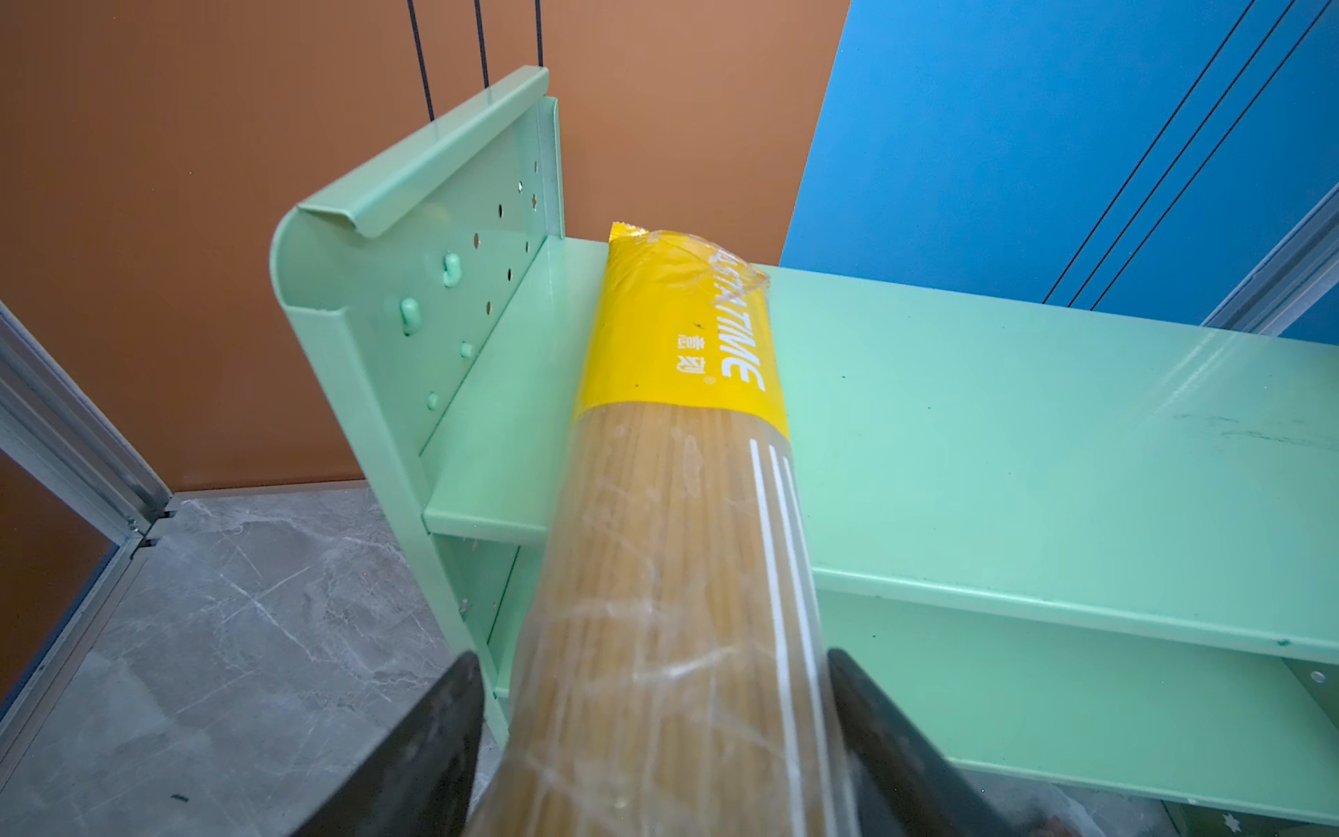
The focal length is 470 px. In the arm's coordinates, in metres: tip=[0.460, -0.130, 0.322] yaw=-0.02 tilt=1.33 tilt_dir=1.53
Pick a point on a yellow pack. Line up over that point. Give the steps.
Yellow pack: at (681, 338)
Going straight down, the gripper lands at: (649, 681)
Error right in the image ≈ 0.008 m
Error up in the image ≈ 0.094 m
Image right, in the arm's axes = (cos(yaw), sin(yaw)) = (cos(-0.02), sin(-0.02)) = (1.000, -0.020)
Image up, in the arm's axes = (-sin(yaw), cos(yaw)) = (0.020, 1.000)
Move = error right · image right + error up · image up = 0.008 · (1.000, -0.020) + 0.094 · (0.020, 1.000) = (0.010, 0.094) m
New position = tip + move = (0.460, -0.130) + (0.010, 0.094) = (0.470, -0.036) m
Distance to move = √(0.010² + 0.094²) = 0.095 m
Already lined up (within 0.02 m)? 0.095 ≥ 0.02, so no
